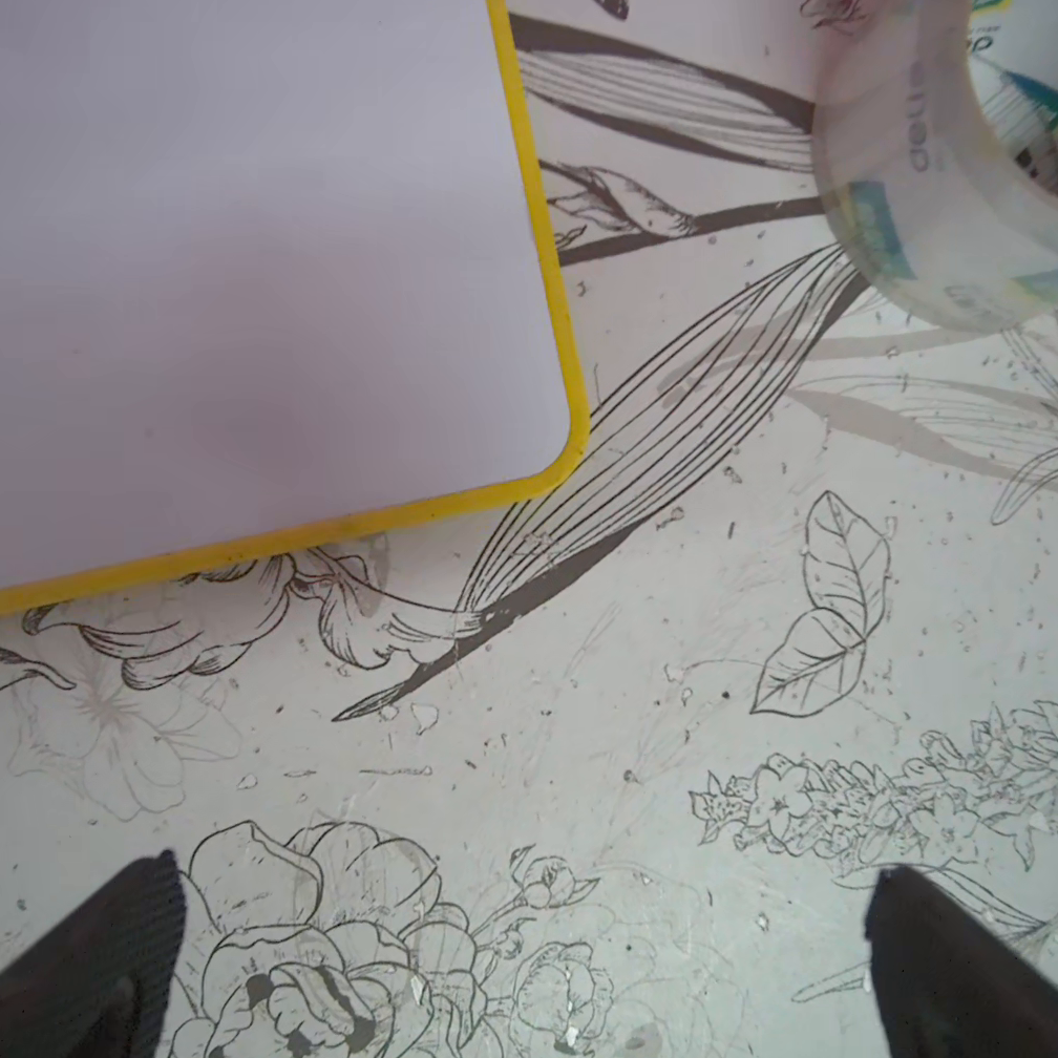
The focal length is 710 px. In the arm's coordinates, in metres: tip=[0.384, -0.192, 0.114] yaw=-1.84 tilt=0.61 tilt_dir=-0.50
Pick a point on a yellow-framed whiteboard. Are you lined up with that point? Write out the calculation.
Yellow-framed whiteboard: pixel (121, 248)
Going straight down, the gripper lands at: (470, 749)
Gap right in the image ≈ -0.095 m
Gap up in the image ≈ 0.126 m
Image right, in the arm's axes = (cos(yaw), sin(yaw)) = (cos(-1.84), sin(-1.84)) = (-0.266, -0.964)
Image up, in the arm's axes = (-sin(yaw), cos(yaw)) = (0.964, -0.266)
Move = gap right × image right + gap up × image up = -0.095 × (-0.266, -0.964) + 0.126 × (0.964, -0.266) = (0.147, 0.058) m
New position = tip + move = (0.384, -0.192) + (0.147, 0.058) = (0.531, -0.134) m
Distance to move = √(0.147² + 0.058²) = 0.158 m
Lined up (within 0.02 m)? 0.158 ≥ 0.02, so no
